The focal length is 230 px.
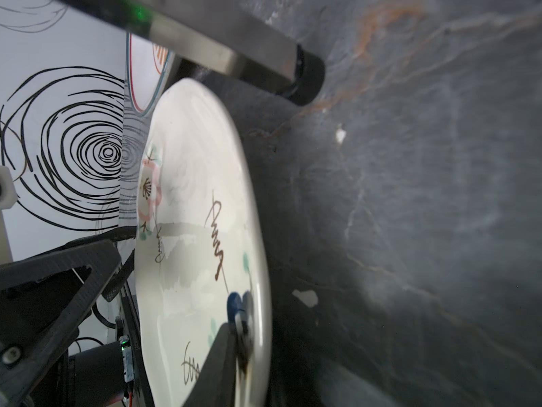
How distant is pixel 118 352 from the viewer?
26.7 cm

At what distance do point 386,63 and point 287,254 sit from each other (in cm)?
6.6

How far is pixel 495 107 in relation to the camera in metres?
0.051

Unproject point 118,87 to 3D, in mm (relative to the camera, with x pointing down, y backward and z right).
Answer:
(-226, -439, -318)

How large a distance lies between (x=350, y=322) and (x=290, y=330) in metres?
0.028

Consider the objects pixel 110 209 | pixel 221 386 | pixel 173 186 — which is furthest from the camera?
pixel 110 209

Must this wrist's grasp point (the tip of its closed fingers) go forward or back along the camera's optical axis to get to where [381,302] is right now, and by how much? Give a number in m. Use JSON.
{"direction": "back", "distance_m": 0.028}

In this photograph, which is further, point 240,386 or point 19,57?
point 19,57

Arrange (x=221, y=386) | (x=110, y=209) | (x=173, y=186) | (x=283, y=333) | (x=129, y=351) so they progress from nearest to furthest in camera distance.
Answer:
(x=221, y=386)
(x=283, y=333)
(x=173, y=186)
(x=129, y=351)
(x=110, y=209)

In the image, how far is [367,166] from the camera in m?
0.069

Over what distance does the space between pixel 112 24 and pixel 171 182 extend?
0.380 feet

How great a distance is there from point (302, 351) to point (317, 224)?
0.045m

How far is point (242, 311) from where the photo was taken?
8.7cm

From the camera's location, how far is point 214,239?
0.116 metres

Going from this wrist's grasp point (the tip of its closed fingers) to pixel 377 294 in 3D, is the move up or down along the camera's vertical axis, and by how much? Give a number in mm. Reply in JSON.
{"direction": "up", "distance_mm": 26}

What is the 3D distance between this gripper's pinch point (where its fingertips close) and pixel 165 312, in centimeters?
10.9

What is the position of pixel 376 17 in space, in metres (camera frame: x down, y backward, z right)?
(-0.049, -0.067, 0.029)

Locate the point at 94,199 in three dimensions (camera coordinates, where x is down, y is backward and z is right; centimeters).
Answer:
(-0.9, -46.4, -39.1)

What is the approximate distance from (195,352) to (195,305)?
26 mm

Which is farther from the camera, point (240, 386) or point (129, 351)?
point (129, 351)

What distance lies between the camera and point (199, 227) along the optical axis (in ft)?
0.423

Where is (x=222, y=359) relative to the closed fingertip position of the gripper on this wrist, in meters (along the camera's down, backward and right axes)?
(-0.005, 0.025, -0.004)

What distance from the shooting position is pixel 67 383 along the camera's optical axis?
227 millimetres

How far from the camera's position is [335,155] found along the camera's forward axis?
7.6cm

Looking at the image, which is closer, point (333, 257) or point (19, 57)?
point (333, 257)

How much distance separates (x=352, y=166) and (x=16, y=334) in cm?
17.8

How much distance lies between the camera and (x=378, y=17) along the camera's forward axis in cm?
6.7
